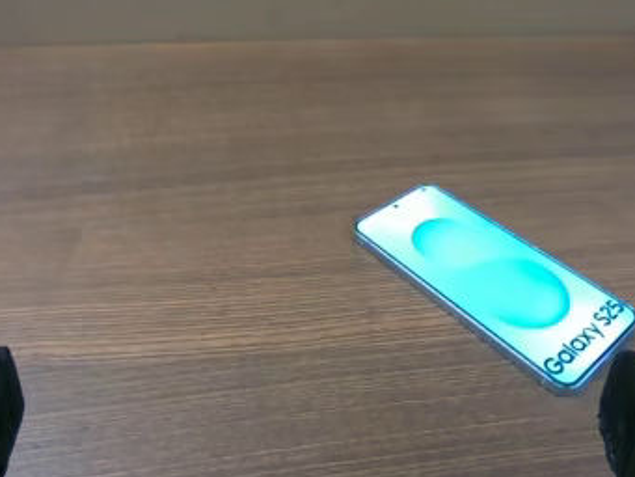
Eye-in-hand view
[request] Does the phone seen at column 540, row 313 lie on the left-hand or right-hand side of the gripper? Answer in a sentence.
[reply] Relative to the end effector, the phone seen at column 540, row 313 falls on the right.
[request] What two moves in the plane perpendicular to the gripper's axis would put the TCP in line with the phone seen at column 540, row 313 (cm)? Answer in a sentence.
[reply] Aligning the claw with the phone seen at column 540, row 313 in the gripper's own frame takes 11.1 centimeters right and 12.8 centimeters down.
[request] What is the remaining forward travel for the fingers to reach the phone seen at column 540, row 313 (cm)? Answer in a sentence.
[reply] Projected onto the approach axis, the distance from the fingertips to the phone seen at column 540, row 313 comes to 17.0 centimeters.
